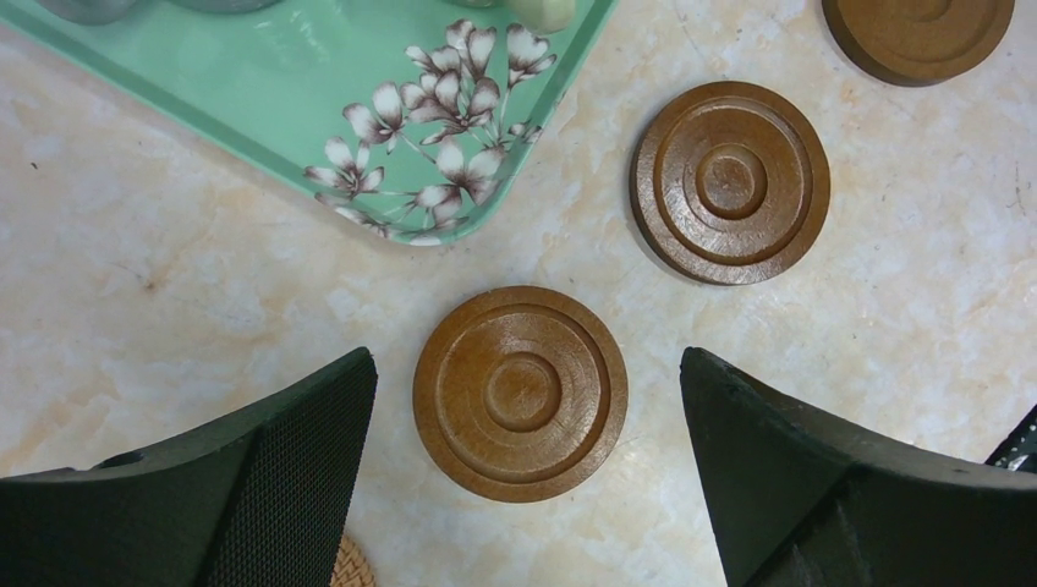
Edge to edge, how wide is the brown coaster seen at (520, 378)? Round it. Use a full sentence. The brown coaster seen at (520, 378) is approximately 11 centimeters in width.
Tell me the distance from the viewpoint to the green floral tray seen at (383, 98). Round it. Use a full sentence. The depth of the green floral tray seen at (383, 98) is 27 centimeters.
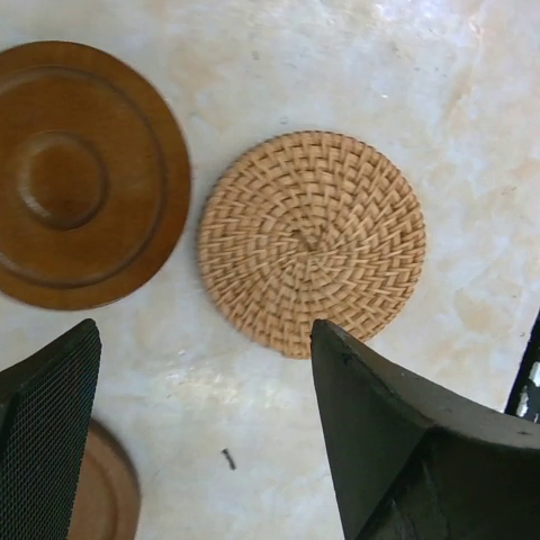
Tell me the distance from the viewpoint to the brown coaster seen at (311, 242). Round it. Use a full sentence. The depth of the brown coaster seen at (311, 242) is 21 centimeters.
